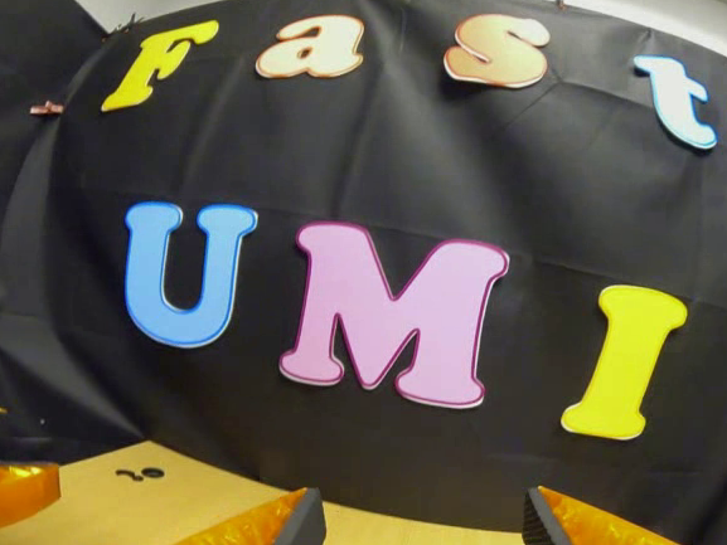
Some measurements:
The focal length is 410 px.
> Is the point at (706, 277) further back in the scene than the point at (218, 400)? Yes or no?
no
> Which one is farther, camera-wise: the point at (646, 371) or the point at (457, 89)?
the point at (457, 89)
> Straight-line distance, the point at (646, 371) to the point at (286, 266)?
about 52.9 cm
> Quick one: depth of the point at (343, 166)?
about 55.1 cm
> If I'm looking through this camera, how far away is the point at (650, 72)?
about 45.9 cm
> Please estimate how far the point at (343, 166) lies from the point at (457, 89).
about 21.0 cm
> What depth would a depth sensor at the camera report for the point at (286, 266)?
about 55.9 cm
> What is the true 3D distance from the point at (218, 400) to the point at (706, 277)?
about 76.9 cm
